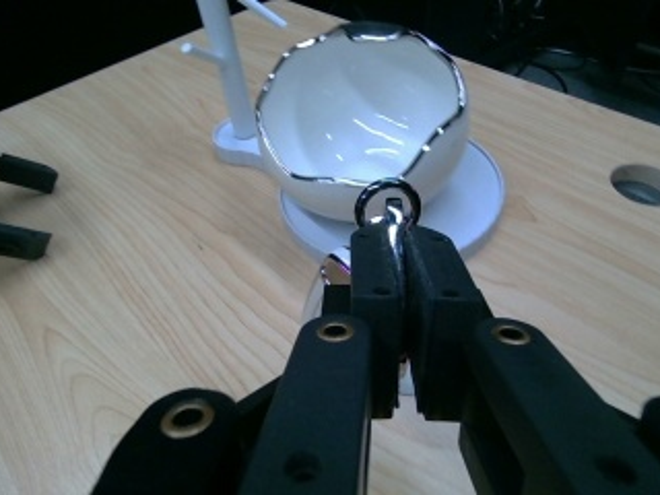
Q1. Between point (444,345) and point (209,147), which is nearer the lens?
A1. Point (444,345)

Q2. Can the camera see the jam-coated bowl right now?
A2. No

